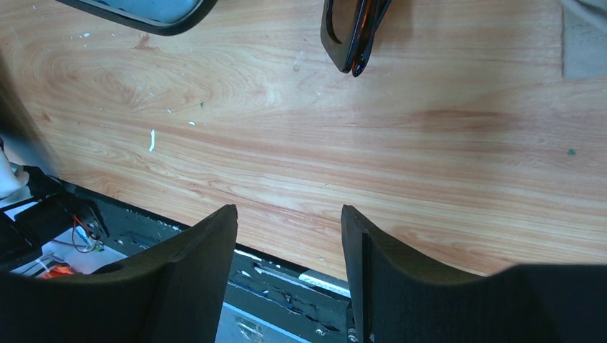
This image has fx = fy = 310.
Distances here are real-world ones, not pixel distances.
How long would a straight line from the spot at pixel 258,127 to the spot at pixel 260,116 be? About 1.0 cm.
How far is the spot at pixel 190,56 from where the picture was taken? About 22.6 cm.
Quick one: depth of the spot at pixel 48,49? About 31.3 cm.
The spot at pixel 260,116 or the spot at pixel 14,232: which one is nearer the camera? The spot at pixel 260,116.
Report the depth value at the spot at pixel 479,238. About 19.0 cm.
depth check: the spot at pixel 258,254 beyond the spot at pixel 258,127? Yes.
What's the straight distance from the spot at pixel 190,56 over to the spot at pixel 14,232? About 43.9 cm.
